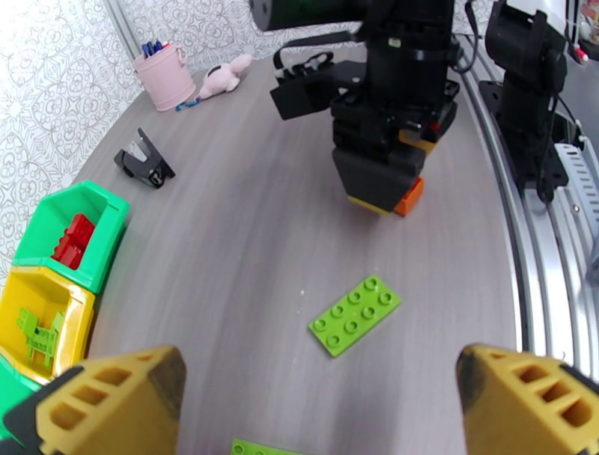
**Question:** Could you figure out which of the spot at (353, 399) and the spot at (194, 321) is farther away?
**Answer:** the spot at (194, 321)

**Question:** camera to the spot at (185, 310) distance pls
**Answer:** 257 mm

**Question:** Which object, the spot at (342, 19) or the spot at (105, 290), has more distance to the camera?
**Answer:** the spot at (105, 290)

